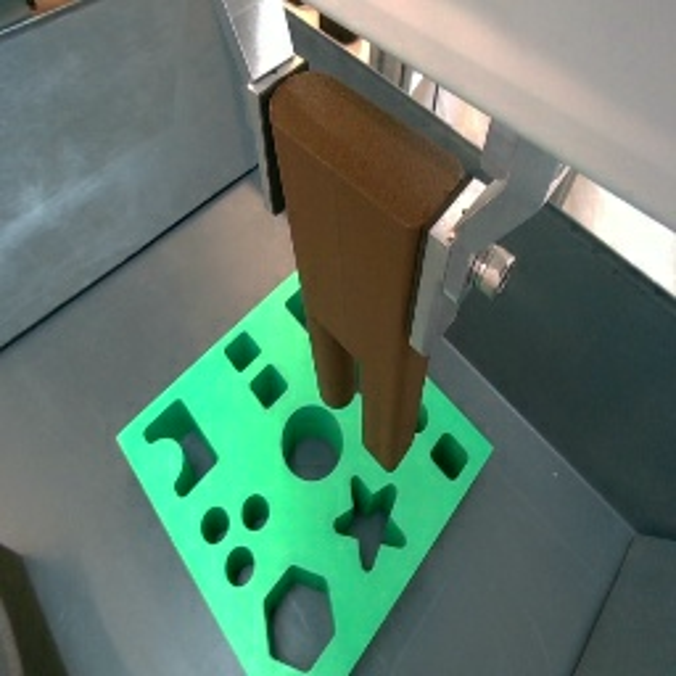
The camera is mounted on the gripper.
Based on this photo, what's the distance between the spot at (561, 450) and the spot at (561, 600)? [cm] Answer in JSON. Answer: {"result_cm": 10.7}
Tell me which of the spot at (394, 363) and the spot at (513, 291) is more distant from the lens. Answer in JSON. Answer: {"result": "spot at (513, 291)"}
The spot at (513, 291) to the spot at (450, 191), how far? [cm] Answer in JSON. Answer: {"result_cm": 31.1}
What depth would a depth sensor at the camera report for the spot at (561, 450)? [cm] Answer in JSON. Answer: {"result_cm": 40.6}
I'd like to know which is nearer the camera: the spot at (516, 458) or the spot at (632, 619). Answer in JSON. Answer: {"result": "spot at (632, 619)"}
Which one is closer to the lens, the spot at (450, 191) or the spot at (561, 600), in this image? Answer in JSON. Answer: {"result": "spot at (450, 191)"}
